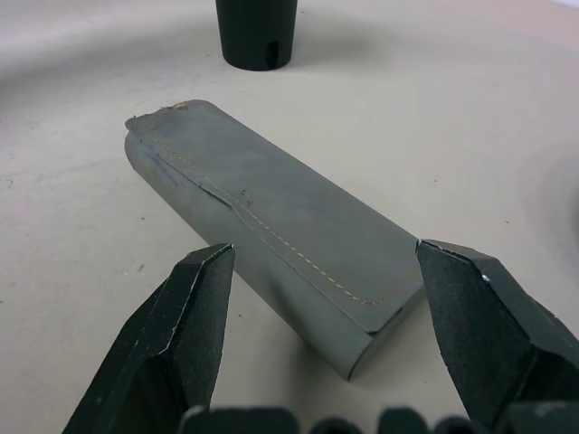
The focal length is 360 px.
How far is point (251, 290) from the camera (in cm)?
13.3
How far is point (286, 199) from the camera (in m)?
0.133
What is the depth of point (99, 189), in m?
0.167
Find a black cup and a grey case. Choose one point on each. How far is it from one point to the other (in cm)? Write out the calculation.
Black cup: pixel (256, 27), depth ≈ 23.7 cm
Grey case: pixel (335, 267), depth ≈ 11.0 cm
Difference in the image plane ≈ 14.6 cm
Depth difference = 23.7 − 11.0 = 12.7 cm
Distance = √(difference in the image plane² + depth difference²) = √(14.6² + 12.7²) = 19.4 cm
